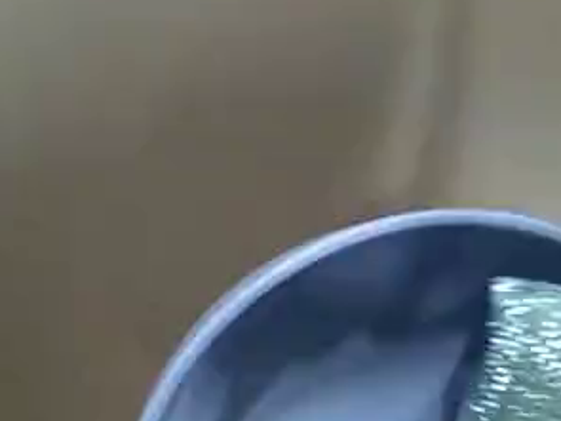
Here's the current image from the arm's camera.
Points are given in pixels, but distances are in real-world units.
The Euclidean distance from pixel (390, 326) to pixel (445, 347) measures 1.6 cm.
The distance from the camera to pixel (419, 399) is 18.7 cm.
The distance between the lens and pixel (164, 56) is 19.0 cm.
